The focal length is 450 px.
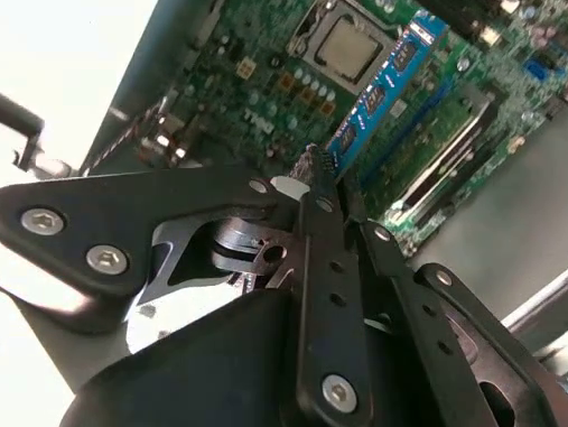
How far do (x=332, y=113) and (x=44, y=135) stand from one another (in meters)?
0.204

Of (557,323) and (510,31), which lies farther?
(510,31)

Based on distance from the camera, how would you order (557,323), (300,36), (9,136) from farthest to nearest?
(300,36) > (557,323) > (9,136)

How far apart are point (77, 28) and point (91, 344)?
16.3 centimetres

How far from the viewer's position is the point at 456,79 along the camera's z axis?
323 millimetres

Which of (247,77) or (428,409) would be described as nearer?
(428,409)

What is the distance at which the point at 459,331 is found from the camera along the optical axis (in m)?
0.110

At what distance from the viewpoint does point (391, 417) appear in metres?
0.075

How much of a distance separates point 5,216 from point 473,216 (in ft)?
1.142

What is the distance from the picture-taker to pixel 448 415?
2.80 inches

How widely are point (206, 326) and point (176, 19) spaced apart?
0.205 m

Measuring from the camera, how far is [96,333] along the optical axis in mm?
75

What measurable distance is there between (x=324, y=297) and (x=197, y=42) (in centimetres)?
29.1

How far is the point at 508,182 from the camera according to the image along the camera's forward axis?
0.340 meters

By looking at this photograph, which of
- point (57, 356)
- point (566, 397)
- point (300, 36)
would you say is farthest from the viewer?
point (300, 36)

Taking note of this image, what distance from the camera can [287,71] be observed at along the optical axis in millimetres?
330

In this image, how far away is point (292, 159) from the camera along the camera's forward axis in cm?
36.7

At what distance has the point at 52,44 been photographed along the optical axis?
19.4cm

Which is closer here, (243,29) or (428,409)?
(428,409)

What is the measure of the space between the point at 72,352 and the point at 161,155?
25.3 cm

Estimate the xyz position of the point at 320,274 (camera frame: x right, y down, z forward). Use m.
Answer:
(0.008, 0.013, 0.092)

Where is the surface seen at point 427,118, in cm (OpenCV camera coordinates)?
(10.4, -6.9, 31.8)

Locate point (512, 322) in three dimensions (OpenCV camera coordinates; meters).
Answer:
(0.127, 0.060, 0.242)
